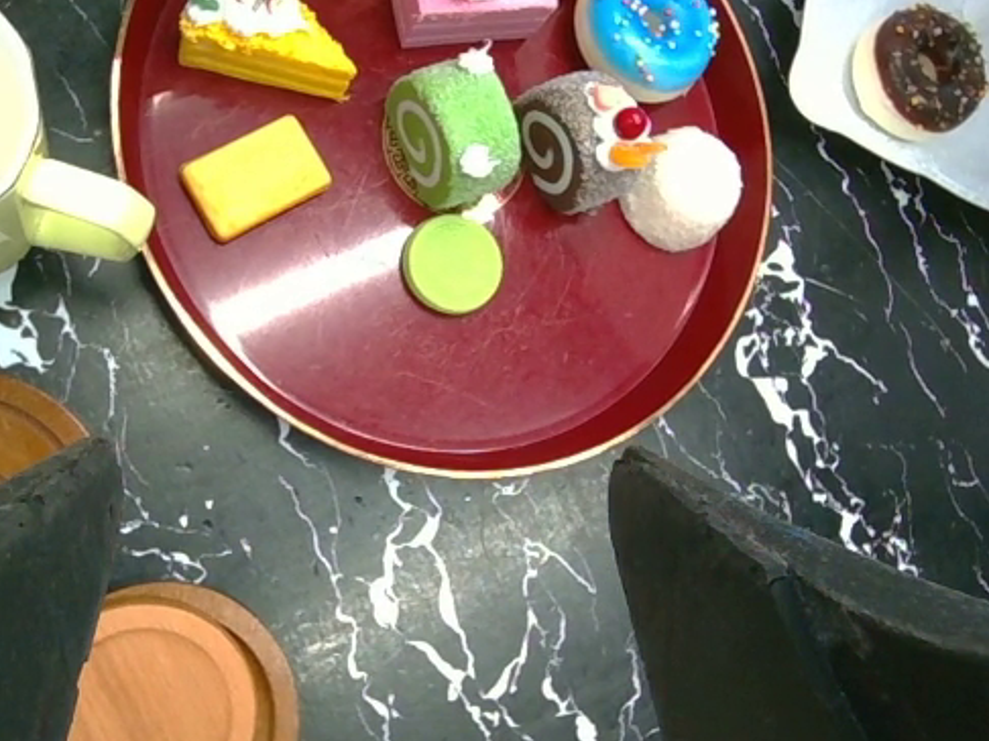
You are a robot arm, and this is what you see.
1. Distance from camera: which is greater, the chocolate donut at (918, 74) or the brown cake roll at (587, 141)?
the chocolate donut
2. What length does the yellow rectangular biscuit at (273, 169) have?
55 mm
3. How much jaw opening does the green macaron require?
44 mm
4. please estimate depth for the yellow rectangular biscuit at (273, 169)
369 mm
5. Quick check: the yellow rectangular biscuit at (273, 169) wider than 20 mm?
yes
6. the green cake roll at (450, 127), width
57 mm
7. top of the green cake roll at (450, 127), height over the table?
51 mm
